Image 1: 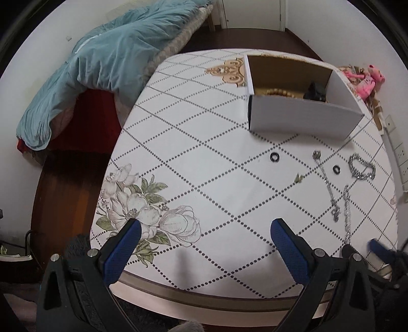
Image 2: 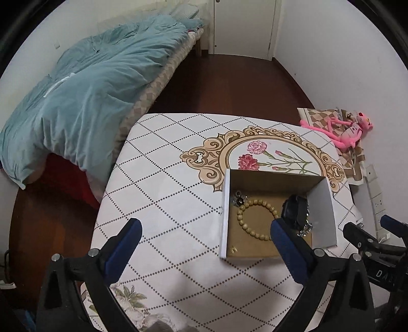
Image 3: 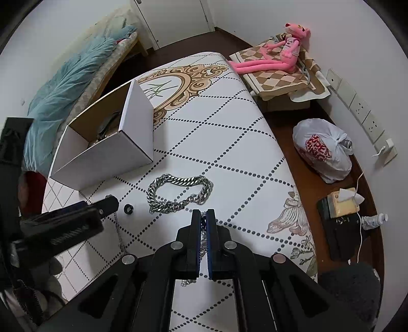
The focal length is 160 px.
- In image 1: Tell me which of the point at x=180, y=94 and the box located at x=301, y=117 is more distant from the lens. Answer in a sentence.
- The point at x=180, y=94 is the more distant one.
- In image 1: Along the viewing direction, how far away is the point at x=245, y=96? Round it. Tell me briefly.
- Depth: 0.25 metres.
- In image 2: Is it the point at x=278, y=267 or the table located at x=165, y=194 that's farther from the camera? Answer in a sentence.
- The more distant is the table located at x=165, y=194.
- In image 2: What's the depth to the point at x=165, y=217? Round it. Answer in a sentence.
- It's about 0.26 metres away.
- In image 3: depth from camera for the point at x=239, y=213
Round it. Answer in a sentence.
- It's roughly 0.15 metres from the lens.
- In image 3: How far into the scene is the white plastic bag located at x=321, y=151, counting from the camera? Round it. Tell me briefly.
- Estimated at 0.41 metres.
